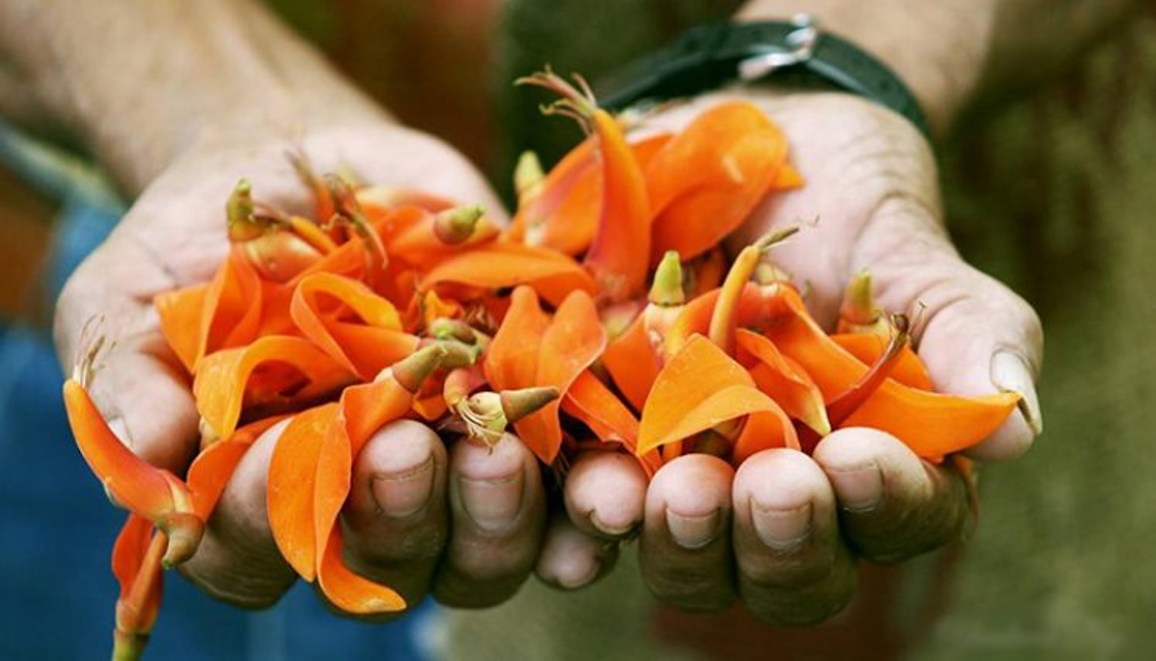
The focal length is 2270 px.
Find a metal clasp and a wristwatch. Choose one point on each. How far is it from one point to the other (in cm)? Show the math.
Metal clasp: at (783, 56), depth ≈ 53.8 cm
Wristwatch: at (757, 64), depth ≈ 54.1 cm
Gap across the image ≈ 0.6 cm
Depth gap = 54.1 − 53.8 = 0.3 cm
Straight-line distance = √(gap across the image² + depth gap²) = √(0.6² + 0.3²) = 0.7 cm
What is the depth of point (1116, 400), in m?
0.647
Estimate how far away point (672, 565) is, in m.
0.429
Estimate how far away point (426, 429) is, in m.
0.418
